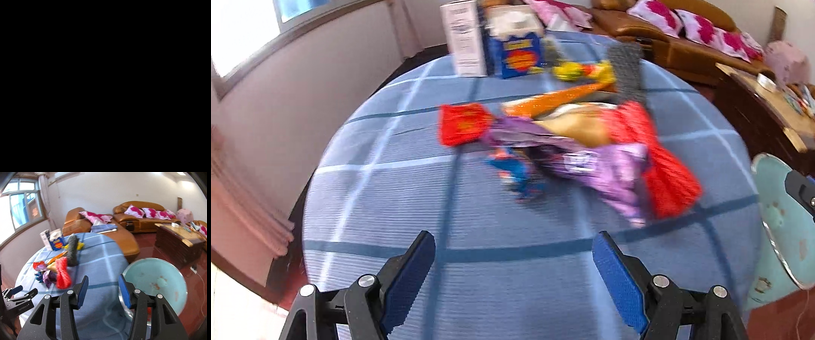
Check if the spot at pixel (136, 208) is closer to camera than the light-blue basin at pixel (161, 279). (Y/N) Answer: N
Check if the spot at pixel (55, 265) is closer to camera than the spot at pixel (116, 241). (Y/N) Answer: Y
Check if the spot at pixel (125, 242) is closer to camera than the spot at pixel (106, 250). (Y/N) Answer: N
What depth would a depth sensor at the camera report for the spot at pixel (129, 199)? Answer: roughly 205.2 centimeters
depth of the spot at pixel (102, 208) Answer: roughly 222.0 centimeters
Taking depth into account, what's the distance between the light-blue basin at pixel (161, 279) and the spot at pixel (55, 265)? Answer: roughly 40.7 centimeters
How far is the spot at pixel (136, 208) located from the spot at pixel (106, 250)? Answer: roughly 221.2 centimeters
